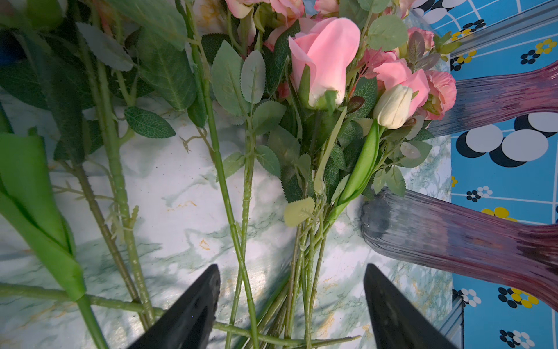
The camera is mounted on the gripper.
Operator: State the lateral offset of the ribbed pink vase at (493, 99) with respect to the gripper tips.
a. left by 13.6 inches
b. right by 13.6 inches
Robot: b
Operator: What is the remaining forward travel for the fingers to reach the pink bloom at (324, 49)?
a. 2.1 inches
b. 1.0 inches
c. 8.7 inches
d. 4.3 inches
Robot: d
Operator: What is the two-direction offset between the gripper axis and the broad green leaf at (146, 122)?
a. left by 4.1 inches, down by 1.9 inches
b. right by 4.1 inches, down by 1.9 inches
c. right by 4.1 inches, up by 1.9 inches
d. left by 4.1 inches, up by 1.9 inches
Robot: d
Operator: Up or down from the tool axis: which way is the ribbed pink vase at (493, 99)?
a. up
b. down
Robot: a
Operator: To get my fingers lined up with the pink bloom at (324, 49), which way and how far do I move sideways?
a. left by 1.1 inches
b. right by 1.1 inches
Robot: b
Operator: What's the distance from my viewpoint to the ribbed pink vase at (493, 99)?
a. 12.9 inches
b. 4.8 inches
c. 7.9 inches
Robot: a
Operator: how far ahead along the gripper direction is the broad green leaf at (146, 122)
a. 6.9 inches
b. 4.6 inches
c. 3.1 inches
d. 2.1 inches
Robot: c
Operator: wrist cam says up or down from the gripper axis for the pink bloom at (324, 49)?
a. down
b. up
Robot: b
